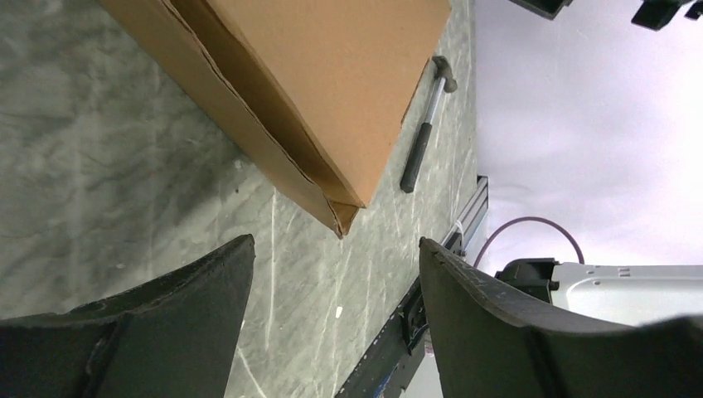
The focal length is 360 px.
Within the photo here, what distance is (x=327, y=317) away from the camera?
0.286 metres

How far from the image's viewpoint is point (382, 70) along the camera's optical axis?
0.193m

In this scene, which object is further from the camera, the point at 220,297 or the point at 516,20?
the point at 516,20

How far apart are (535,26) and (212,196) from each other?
56.0 centimetres

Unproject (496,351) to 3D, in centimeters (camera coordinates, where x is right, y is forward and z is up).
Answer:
(2.9, 7.0, -3.0)

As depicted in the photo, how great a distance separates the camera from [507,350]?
0.065 meters

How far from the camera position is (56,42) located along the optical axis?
4.92 inches

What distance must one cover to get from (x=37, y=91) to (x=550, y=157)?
26.03 inches

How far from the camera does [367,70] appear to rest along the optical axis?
0.592 ft

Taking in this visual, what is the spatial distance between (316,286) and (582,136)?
1.706ft

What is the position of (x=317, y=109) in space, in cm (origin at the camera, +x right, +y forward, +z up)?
(-1.4, 15.2, 3.9)

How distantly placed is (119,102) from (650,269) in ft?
1.509

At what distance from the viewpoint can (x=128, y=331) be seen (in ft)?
0.210

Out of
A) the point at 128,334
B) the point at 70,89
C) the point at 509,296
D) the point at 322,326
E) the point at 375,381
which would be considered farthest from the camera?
the point at 375,381

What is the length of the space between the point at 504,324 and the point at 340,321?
25.1 cm

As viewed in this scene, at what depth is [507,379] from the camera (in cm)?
6.6

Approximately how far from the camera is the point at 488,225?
0.729 metres

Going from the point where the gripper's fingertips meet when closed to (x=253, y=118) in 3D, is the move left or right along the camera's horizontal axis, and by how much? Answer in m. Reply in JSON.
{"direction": "left", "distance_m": 0.032}

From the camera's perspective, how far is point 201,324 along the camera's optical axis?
3.75 inches

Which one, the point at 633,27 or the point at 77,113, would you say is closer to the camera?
the point at 77,113

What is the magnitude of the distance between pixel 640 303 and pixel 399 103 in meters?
0.324

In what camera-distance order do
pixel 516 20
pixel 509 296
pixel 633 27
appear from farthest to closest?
pixel 516 20
pixel 633 27
pixel 509 296

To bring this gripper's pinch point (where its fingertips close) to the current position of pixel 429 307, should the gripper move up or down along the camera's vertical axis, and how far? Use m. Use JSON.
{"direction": "down", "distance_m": 0.020}

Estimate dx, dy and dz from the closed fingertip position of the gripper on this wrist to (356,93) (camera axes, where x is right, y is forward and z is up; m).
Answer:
(0.009, 0.026, 0.070)

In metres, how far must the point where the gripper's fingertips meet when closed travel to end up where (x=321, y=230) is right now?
0.120

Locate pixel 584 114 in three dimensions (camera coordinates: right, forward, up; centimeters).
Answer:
(36.4, 55.0, 13.4)

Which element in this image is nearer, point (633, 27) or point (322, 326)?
point (322, 326)
